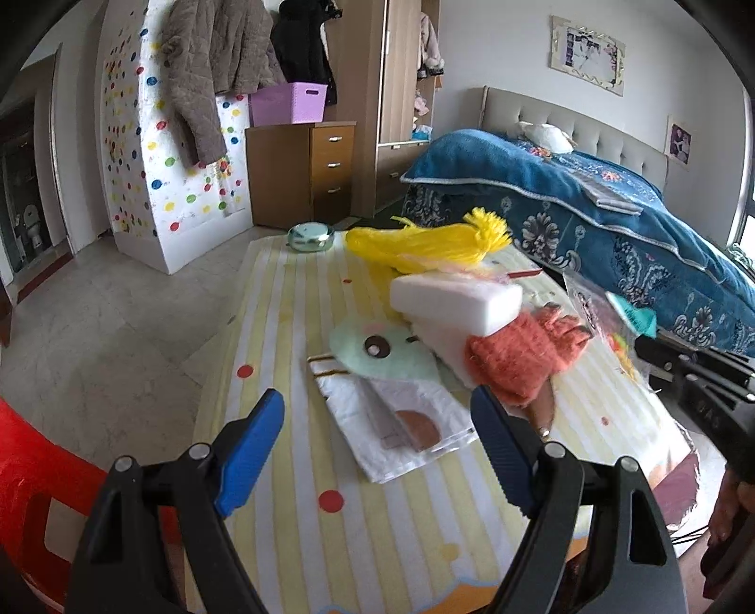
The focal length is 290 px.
Locate a flat white plastic bag and estimate the distance from the camera (cm).

x=396, y=428, 16.8 cm

Where in the image do you see a wooden drawer cabinet, and how far from the camera (in cm)?

x=302, y=175, 116.0 cm

Point to a blue quilt, then give the depth in cm.

x=590, y=203, 42.0 cm

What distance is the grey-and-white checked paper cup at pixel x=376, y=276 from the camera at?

I can't find the grey-and-white checked paper cup in this picture.

At which pixel can you see a striped table, and how far away, in cm?

x=293, y=302, 27.7 cm

